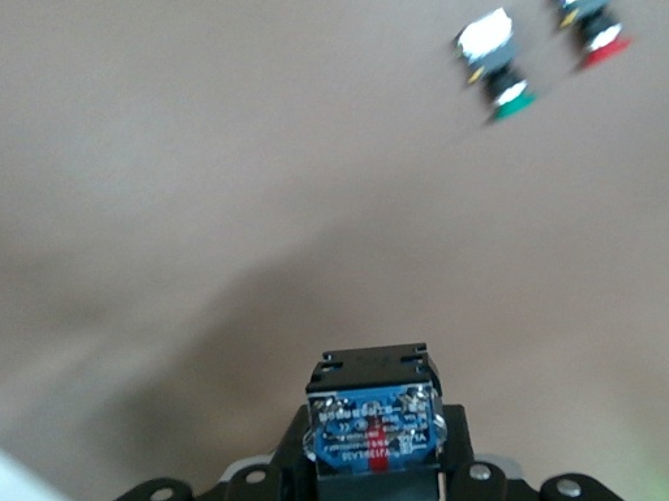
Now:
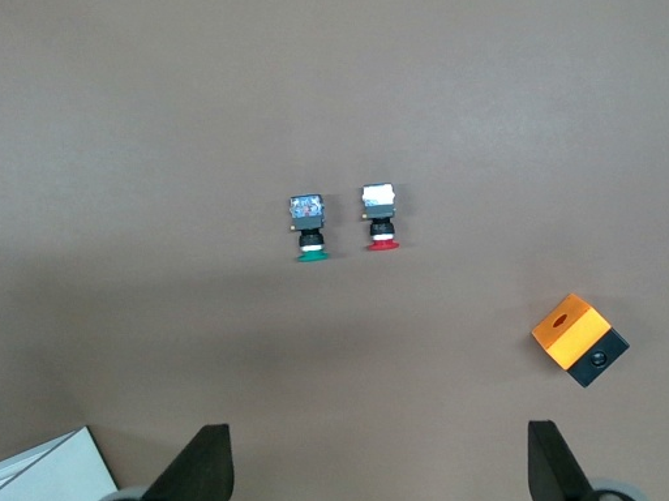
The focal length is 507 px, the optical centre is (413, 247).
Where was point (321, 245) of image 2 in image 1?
[521, 85]
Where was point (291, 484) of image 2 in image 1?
[566, 402]
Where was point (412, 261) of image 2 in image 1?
[645, 61]
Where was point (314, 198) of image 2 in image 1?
[492, 16]
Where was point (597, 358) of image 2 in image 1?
out of view
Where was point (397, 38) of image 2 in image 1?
out of view
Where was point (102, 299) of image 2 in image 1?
[258, 276]
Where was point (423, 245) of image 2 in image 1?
[654, 33]
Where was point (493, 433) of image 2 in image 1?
out of view
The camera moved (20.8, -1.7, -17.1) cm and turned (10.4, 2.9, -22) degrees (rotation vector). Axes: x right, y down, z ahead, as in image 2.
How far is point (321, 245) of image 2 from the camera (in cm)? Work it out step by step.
Match in image 1: (521, 85)
Lens distortion: small
Without the rotation = (521, 85) rotated by (-10.4, -2.9, 22) degrees = (525, 225)
Disparity in x = 525 − 321 = 204 px
Pixels from centre = 525 − 413 = 112 px
Depth = (focal length × move right − pixels from centre × move ahead) / disparity = (507 × 20.8 − 112 × (-17.1)) / 204 = (10545.6 − (-1915.2)) / 204 = 12460.8 / 204 = 61.1 cm
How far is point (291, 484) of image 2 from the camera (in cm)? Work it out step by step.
Match in image 1: (566, 402)
Lens distortion: small
Without the rotation = (566, 402) rotated by (-10.4, -2.9, 22) degrees = (459, 552)
Disparity in x = 459 − 291 = 168 px
Pixels from centre = 459 − 413 = 46 px
Depth = (focal length × move right − pixels from centre × move ahead) / disparity = (507 × 20.8 − 46 × (-17.1)) / 168 = (10545.6 − (-786.6)) / 168 = 11332.2 / 168 = 67.5 cm
